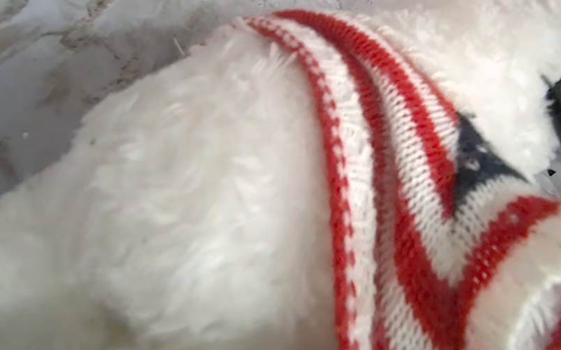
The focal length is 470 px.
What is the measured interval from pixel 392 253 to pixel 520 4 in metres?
0.11

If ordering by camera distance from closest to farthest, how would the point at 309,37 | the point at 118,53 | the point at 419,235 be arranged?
the point at 419,235 → the point at 309,37 → the point at 118,53

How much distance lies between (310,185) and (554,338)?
62 mm

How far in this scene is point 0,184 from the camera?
225 millimetres

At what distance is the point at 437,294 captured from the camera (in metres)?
0.10

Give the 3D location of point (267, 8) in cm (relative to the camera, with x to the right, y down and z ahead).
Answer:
(-0.9, -13.0, 38.7)

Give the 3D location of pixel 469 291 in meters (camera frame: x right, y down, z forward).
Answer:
(0.040, 0.023, 0.096)

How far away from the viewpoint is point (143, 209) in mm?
111

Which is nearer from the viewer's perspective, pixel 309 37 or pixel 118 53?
pixel 309 37

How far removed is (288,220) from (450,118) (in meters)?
0.05

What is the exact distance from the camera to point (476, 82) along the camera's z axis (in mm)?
145

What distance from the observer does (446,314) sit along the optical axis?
3.88 inches

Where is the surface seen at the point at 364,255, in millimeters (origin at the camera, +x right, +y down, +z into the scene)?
(19, 16, 102)

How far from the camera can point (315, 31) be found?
13.1cm

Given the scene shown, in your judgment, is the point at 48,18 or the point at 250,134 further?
the point at 48,18

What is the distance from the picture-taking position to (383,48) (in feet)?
0.41

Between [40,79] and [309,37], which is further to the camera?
[40,79]

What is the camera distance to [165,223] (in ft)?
0.36

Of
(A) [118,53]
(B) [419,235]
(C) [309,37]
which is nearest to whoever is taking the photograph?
(B) [419,235]

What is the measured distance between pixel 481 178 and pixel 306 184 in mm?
41

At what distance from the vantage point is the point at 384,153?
11.0 centimetres

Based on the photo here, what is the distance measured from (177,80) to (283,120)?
0.100 feet

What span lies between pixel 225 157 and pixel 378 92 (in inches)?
1.60
